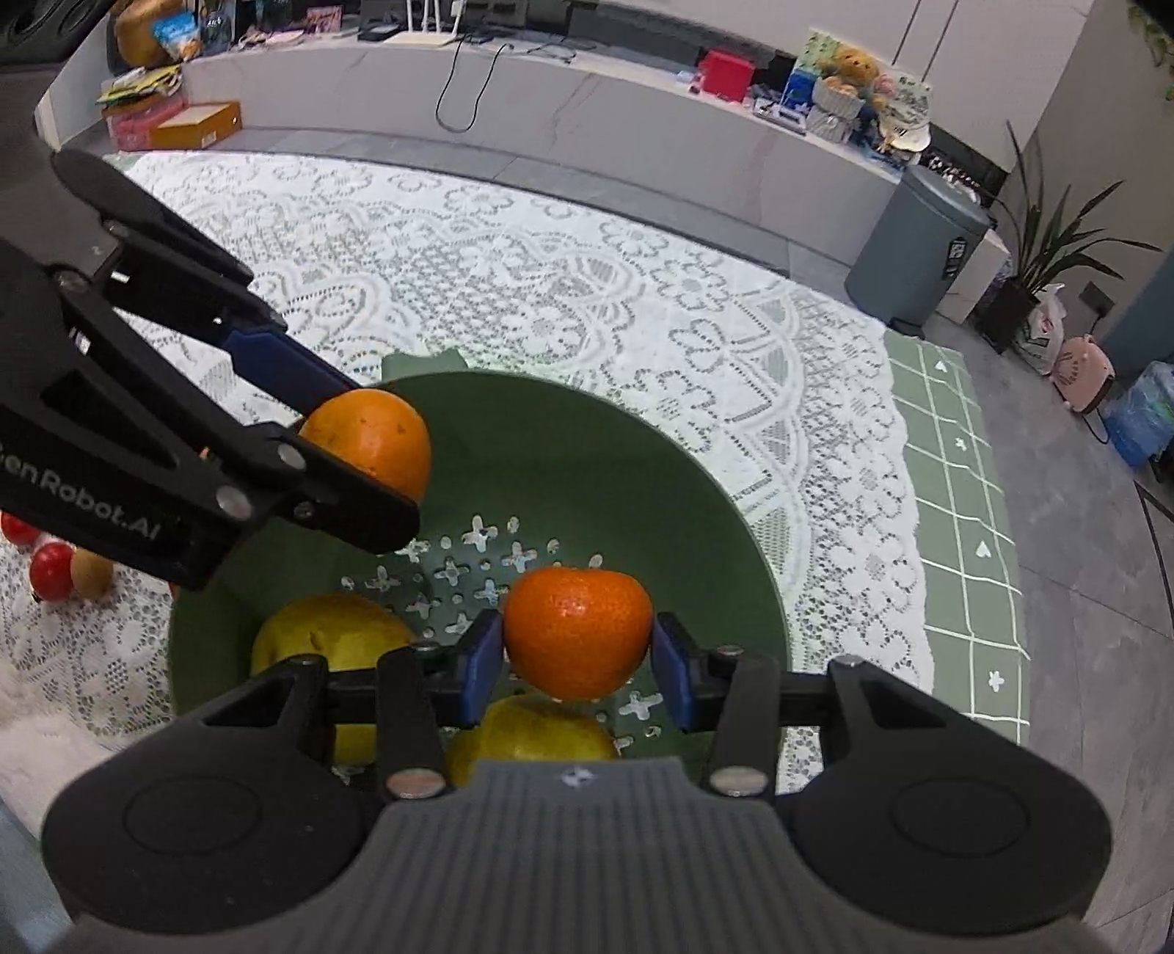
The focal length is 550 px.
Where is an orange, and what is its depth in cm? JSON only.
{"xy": [577, 627], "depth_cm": 14.1}
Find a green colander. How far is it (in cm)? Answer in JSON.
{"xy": [544, 475], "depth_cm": 23.2}
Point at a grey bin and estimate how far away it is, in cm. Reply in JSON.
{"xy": [931, 227], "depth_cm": 96.4}
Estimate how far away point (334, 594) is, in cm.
17.7
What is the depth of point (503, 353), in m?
0.33
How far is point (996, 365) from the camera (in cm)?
130.0
